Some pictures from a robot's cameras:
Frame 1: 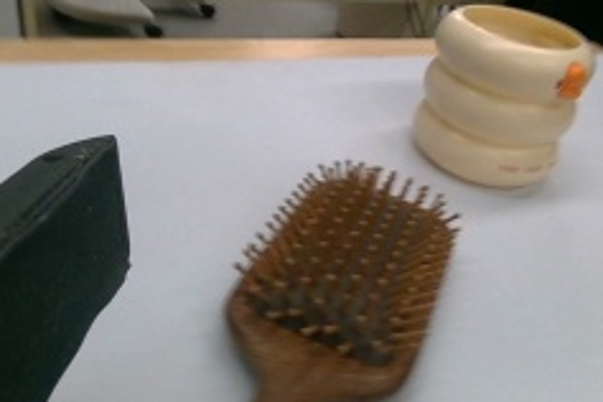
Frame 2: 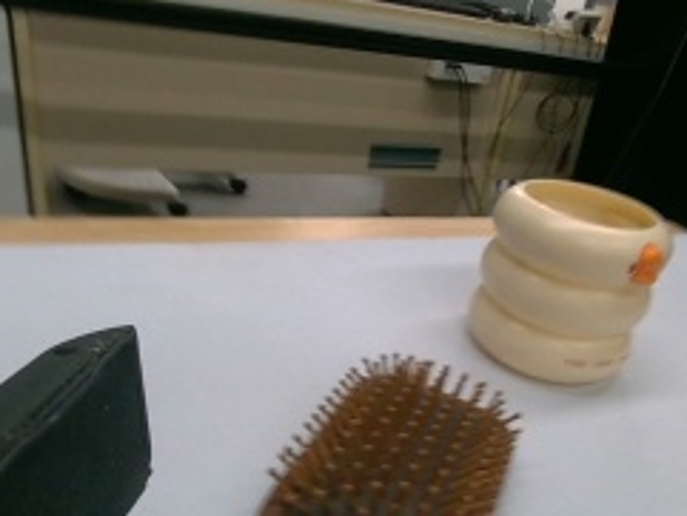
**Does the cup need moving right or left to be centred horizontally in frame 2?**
left

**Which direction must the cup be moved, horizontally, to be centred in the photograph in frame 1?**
left

